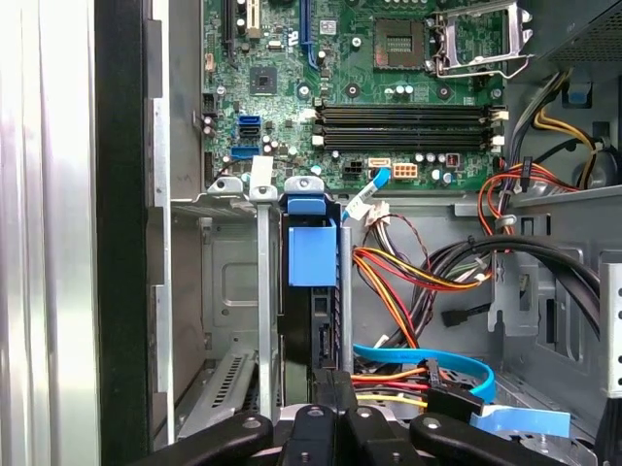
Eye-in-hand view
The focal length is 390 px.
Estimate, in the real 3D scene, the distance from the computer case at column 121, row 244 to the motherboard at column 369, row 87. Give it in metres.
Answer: Around 0.24 metres
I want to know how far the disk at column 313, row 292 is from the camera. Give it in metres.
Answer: Around 0.17 metres
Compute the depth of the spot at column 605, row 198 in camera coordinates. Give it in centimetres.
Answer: Around 21 centimetres
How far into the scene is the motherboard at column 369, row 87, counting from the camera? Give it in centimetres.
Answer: Around 31 centimetres
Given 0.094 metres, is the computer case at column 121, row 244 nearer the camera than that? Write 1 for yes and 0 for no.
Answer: 0
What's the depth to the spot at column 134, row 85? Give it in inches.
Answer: Around 6 inches
